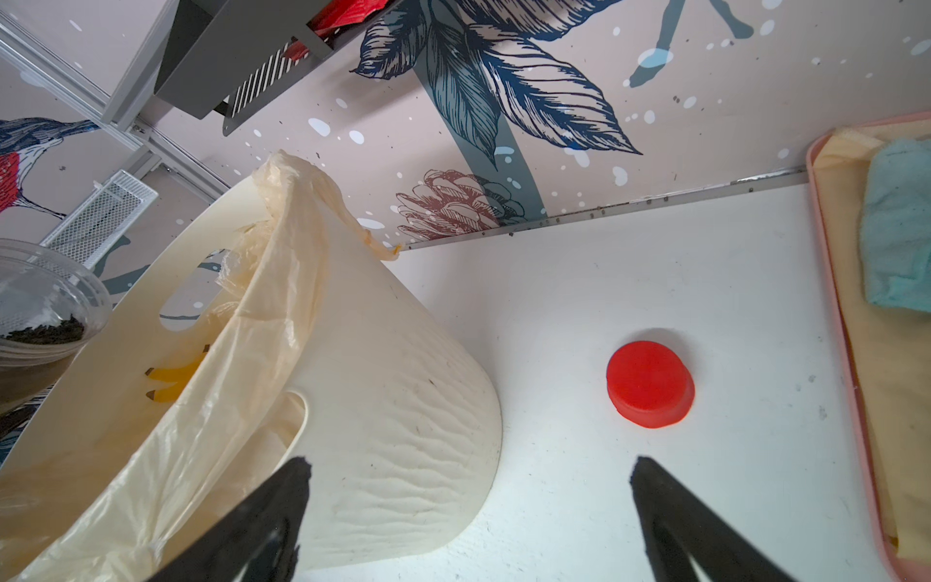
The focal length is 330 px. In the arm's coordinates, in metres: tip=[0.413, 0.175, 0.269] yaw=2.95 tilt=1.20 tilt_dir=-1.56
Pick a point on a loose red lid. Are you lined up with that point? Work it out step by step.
Loose red lid: at (650, 383)
Where the gripper would land, going straight down: (616, 542)
Gap right in the image ≈ 0.063 m
Gap up in the image ≈ 0.103 m
Image right, in the arm's axes = (cos(yaw), sin(yaw)) = (cos(2.95), sin(2.95)) = (-0.982, 0.190)
Image up, in the arm's axes = (-sin(yaw), cos(yaw)) = (-0.190, -0.982)
Move = gap right × image right + gap up × image up = 0.063 × (-0.982, 0.190) + 0.103 × (-0.190, -0.982) = (-0.081, -0.089) m
Goal = tip + move = (0.413, 0.175) + (-0.081, -0.089) = (0.332, 0.086) m
Distance to move = √((-0.081)² + (-0.089)²) = 0.120 m
Lined up (within 0.02 m)? 0.120 ≥ 0.02, so no
